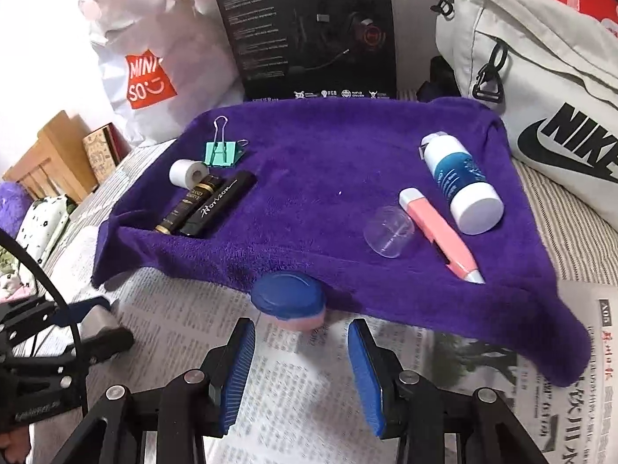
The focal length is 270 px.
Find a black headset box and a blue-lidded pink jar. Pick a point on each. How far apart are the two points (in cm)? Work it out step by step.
Black headset box: at (309, 28), depth ≈ 23.1 cm
Blue-lidded pink jar: at (289, 302), depth ≈ 12.5 cm
Gap in the image plane ≈ 28.8 cm
Depth gap = 23.1 - 12.5 = 10.6 cm
Distance = sqrt(gap in the image plane^2 + depth gap^2) = sqrt(28.8^2 + 10.6^2) = 30.7 cm
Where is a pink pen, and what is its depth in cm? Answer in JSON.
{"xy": [438, 228], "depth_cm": 15.4}
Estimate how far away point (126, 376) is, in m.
0.147
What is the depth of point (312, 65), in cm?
27.3
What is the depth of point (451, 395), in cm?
7.0
